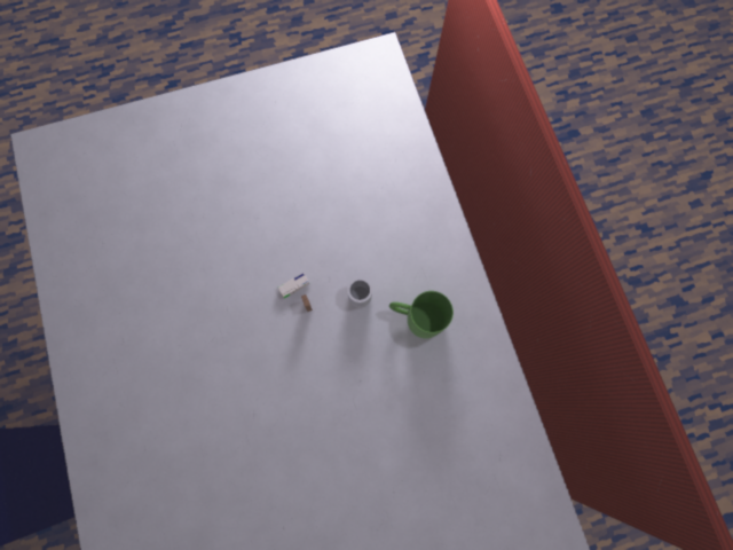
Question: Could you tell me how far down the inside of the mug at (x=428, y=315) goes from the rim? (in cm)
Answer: 9.7

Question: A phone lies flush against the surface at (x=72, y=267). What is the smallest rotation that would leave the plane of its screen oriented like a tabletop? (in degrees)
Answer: 0

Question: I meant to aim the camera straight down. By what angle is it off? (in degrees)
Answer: 14

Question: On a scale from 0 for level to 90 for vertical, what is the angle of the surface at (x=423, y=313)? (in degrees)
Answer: 0

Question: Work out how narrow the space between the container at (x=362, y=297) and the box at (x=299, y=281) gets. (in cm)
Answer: 8.1

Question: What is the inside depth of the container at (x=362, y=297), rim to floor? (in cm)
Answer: 5.8

